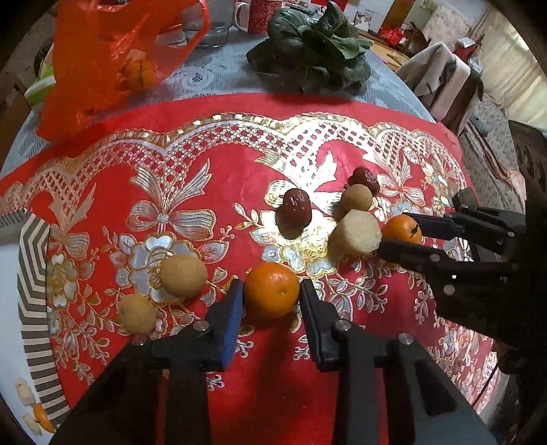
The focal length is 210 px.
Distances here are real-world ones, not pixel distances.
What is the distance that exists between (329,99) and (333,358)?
256mm

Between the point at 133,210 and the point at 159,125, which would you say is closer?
the point at 133,210

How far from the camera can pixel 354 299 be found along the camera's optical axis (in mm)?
138

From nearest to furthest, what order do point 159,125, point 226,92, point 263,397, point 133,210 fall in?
point 263,397 → point 133,210 → point 159,125 → point 226,92

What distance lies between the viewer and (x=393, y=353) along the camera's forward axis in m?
0.061

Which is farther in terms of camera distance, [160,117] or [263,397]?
[160,117]

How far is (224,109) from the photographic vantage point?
0.176 meters

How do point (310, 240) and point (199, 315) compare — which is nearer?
point (199, 315)

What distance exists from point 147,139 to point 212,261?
127mm

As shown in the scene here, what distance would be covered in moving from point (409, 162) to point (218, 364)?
0.261 m

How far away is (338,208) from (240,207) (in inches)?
2.98

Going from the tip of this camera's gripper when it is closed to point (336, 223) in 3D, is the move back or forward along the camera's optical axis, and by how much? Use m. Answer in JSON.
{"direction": "forward", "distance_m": 0.024}

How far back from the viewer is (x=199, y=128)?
164mm

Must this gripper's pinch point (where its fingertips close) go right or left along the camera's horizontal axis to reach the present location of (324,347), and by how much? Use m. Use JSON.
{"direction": "right", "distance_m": 0.020}

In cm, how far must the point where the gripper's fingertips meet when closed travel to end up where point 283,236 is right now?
3.5

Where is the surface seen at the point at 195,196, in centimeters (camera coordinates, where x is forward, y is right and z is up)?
(14.3, -5.5, 2.4)

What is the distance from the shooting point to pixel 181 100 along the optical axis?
0.570ft

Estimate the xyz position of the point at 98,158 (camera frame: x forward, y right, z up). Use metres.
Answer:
(0.138, -0.162, 0.067)

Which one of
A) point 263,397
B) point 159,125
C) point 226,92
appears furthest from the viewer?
point 226,92

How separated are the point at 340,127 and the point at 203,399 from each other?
23.5 centimetres

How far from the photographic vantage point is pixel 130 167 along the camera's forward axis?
141mm

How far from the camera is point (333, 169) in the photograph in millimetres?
171

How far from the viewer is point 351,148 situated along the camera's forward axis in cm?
18.5

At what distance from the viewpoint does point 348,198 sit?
144mm

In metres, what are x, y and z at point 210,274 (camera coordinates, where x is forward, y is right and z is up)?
(0.128, -0.039, -0.028)

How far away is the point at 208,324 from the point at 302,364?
0.078 m

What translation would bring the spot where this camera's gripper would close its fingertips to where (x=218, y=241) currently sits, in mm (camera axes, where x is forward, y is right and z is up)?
(5, -35, 27)
